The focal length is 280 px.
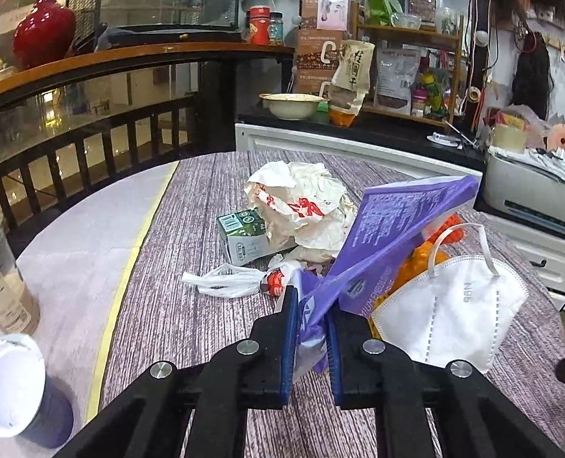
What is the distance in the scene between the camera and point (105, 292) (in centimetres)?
26.8

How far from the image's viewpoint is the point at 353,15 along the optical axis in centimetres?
68.4

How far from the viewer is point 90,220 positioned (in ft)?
1.30

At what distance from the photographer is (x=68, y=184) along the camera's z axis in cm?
97.5

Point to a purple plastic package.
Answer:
(396, 230)

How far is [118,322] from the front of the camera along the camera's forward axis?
0.24 m

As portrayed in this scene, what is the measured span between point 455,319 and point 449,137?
2.300ft

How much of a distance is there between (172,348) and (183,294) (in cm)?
6.7

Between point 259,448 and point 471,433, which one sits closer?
point 471,433

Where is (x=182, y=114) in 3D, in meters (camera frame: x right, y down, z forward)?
(-0.558, -0.611, 1.388)

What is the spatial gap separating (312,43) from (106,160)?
101.5 cm

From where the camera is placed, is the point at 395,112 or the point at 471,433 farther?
the point at 395,112

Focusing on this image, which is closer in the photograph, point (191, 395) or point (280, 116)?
point (191, 395)

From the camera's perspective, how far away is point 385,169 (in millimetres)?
565

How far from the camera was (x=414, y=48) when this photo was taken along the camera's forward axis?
28.80 inches

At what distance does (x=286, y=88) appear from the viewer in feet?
3.64

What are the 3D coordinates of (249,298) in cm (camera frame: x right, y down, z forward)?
(-3.3, 6.9, 27.3)

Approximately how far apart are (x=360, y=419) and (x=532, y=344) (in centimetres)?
20.0
